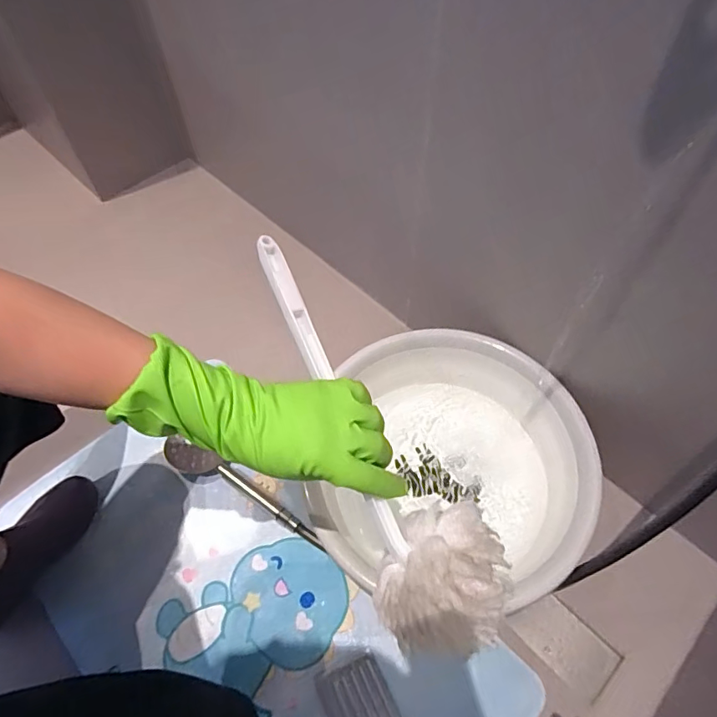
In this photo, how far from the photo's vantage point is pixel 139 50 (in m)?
1.22

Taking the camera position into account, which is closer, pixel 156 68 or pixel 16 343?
pixel 16 343

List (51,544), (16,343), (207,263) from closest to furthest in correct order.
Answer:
1. (16,343)
2. (51,544)
3. (207,263)

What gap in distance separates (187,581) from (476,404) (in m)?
0.49

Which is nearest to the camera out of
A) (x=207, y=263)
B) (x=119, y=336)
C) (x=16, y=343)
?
(x=16, y=343)

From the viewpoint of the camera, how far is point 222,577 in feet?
2.25

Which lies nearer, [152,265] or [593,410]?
[593,410]

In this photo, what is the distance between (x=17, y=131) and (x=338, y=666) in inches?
51.50

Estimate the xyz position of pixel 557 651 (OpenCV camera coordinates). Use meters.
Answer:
(0.264, 0.389, 0.659)

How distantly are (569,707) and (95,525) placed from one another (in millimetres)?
679

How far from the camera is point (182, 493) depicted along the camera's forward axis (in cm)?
74.4

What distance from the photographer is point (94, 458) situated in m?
0.79

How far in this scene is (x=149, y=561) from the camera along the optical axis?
693 mm

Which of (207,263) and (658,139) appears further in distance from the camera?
(207,263)

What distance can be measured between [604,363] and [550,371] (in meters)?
0.09

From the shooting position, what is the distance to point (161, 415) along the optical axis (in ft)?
1.16

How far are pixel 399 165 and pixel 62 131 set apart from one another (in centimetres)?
110.4

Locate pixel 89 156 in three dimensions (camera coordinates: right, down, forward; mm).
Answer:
(-928, -697, 1714)

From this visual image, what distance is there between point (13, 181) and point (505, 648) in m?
1.37

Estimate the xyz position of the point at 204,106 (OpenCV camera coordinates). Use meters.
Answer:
(-0.457, -0.747, 1.472)

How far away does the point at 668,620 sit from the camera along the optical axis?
637 mm

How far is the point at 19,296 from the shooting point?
0.32 m

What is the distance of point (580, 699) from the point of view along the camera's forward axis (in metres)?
0.63
